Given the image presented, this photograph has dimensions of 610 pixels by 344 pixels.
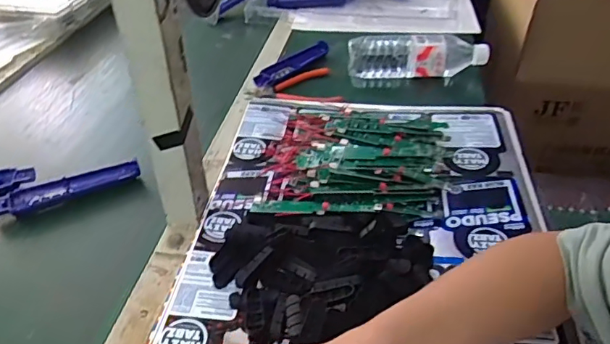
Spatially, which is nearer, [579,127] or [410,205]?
[410,205]

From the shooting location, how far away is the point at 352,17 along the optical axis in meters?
1.006

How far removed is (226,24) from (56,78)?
1.188 feet

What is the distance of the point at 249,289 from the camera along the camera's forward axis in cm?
48.5

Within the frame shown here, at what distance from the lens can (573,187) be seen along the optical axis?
38.97 inches

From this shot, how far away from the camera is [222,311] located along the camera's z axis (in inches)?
18.83

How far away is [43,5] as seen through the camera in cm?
102.3

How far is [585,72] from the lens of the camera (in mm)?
1091

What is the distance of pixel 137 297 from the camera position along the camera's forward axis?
504 millimetres

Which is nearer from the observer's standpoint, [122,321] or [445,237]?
[122,321]

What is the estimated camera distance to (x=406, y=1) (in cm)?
108.4

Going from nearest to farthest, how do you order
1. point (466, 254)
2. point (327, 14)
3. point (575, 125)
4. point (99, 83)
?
point (466, 254)
point (99, 83)
point (327, 14)
point (575, 125)

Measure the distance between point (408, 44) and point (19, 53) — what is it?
2.290ft

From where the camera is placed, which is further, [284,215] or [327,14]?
[327,14]

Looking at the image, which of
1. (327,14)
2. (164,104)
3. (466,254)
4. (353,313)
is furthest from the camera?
(327,14)

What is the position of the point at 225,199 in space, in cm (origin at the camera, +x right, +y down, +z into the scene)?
(-9.3, 3.3, 59.8)

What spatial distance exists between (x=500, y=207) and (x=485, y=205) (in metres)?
0.017

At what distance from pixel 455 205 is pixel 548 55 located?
648mm

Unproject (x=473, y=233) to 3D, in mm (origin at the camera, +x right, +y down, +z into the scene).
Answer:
(182, 66, 550)

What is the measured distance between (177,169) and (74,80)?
1.535 ft

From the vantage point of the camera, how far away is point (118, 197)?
64.9cm

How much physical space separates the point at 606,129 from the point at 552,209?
1.116 ft

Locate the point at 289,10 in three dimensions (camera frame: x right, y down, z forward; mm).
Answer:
(-32, -329, 1037)
